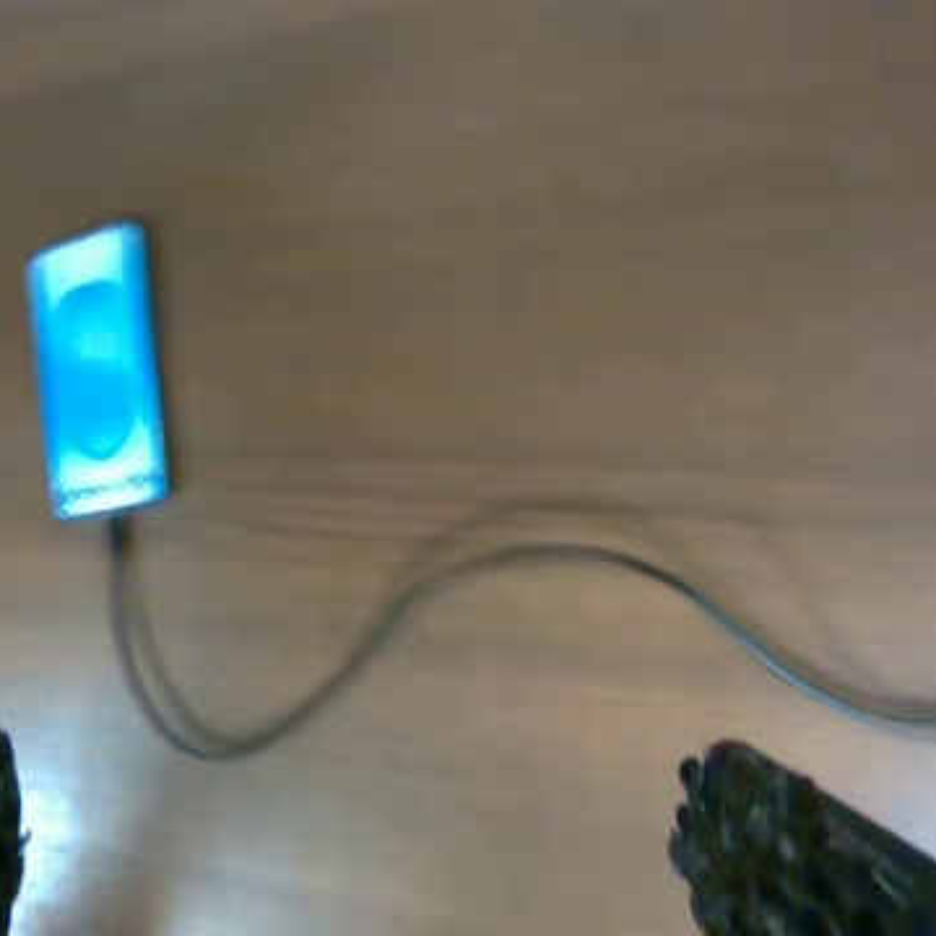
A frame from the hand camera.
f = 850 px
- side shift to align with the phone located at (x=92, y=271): Left: 15.8 cm
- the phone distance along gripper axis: 41.1 cm
